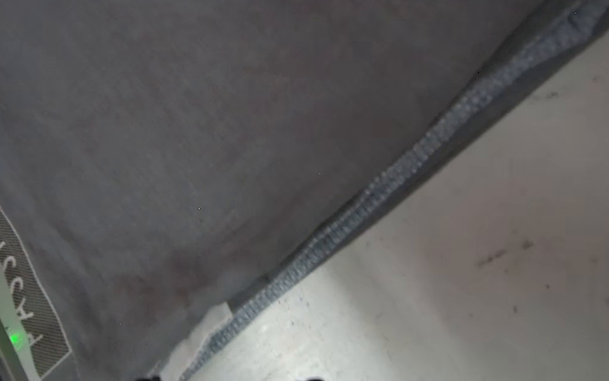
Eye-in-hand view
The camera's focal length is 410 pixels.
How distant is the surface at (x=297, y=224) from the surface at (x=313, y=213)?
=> 0.7 cm.
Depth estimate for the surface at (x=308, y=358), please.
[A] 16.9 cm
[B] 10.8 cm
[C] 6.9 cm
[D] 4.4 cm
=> A
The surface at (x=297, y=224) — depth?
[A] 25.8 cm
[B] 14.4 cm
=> B
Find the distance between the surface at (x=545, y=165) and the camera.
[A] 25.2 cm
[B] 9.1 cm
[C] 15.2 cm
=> C
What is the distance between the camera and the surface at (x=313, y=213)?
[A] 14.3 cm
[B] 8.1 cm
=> A
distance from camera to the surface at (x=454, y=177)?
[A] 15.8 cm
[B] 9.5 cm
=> A
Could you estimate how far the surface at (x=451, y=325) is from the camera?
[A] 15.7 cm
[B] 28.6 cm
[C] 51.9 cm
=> A
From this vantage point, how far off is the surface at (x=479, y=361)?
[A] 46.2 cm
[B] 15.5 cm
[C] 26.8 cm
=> B
